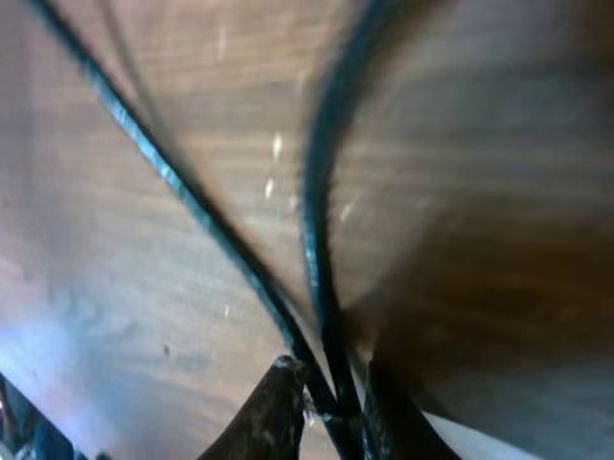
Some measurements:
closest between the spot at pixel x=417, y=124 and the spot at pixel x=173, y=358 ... the spot at pixel x=417, y=124
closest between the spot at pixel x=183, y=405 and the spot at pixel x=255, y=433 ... the spot at pixel x=255, y=433
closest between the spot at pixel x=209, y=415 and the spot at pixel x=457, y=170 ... the spot at pixel x=457, y=170
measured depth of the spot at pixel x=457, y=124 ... 6.1 centimetres
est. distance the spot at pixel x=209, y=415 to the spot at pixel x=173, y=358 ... 2.8 centimetres
